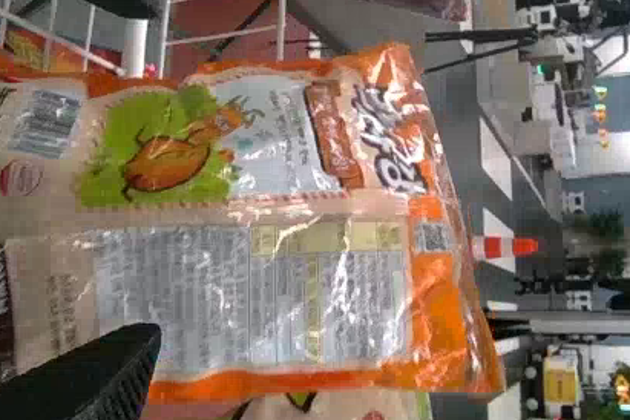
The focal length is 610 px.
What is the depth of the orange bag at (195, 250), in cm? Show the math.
True size ≈ 12.7 cm
Edge pixels: (189, 76), (202, 400)
Size in the image = √((202 - 189)² + (400 - 76)²) = 324 px
Distance = focal length × true size / size in the image = 610 × 12.7 / 324 = 23.9 cm
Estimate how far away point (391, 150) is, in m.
0.250
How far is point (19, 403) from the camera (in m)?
0.110
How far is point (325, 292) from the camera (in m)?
0.223
